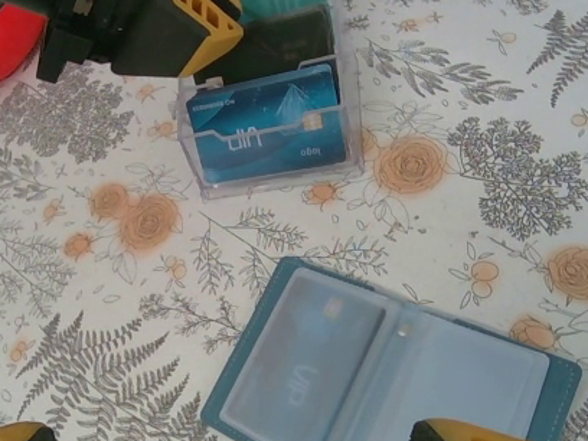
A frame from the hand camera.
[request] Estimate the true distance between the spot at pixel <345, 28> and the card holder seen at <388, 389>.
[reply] roughly 10.0 inches
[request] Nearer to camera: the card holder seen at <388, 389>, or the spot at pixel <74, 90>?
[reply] Pretty sure it's the card holder seen at <388, 389>.
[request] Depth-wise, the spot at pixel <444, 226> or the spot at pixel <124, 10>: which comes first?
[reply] The spot at pixel <124, 10>.
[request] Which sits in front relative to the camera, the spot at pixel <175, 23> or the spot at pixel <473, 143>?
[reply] Going with the spot at pixel <175, 23>.
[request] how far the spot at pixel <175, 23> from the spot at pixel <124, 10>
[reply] Close to 1.0 inches.
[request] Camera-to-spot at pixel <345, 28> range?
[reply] The spot at pixel <345, 28> sits about 16.2 inches away.
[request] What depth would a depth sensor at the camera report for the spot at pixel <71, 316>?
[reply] Maybe 14.2 inches.
